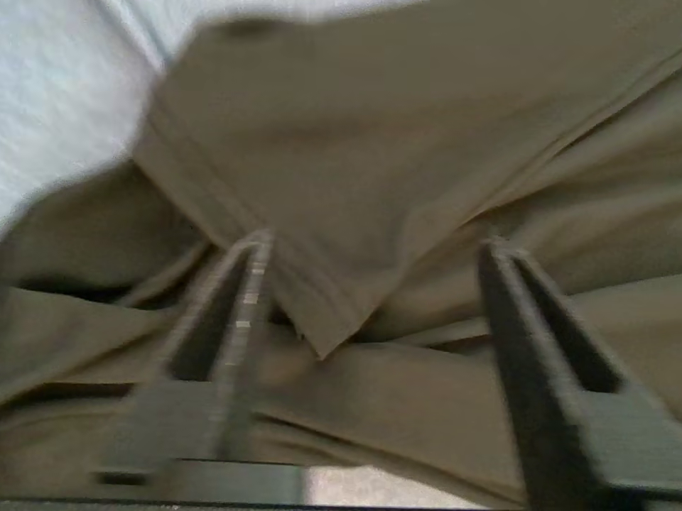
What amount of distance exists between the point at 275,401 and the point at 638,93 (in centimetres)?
19.2

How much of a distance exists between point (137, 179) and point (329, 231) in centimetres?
7.0

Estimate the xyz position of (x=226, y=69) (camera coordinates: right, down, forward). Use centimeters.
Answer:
(-4.0, -6.6, 16.4)

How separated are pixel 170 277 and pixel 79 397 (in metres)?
0.053

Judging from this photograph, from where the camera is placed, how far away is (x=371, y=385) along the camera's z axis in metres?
0.171

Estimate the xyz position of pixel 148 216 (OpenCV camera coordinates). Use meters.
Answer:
(-0.070, -0.014, 0.168)

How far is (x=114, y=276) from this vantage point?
16.9 cm

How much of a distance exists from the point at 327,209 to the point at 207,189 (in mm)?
44

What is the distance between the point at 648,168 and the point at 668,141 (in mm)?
13

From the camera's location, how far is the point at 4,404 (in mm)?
154

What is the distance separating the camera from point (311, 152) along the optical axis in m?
0.173

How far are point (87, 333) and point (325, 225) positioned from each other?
92 mm

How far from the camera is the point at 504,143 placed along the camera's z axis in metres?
0.186

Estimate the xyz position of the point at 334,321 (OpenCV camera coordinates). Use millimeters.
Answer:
(-2, 24, 166)

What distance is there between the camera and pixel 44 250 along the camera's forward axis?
16.0 cm

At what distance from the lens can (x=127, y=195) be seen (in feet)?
0.534

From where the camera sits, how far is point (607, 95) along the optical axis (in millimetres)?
190

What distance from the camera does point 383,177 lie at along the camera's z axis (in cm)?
18.0
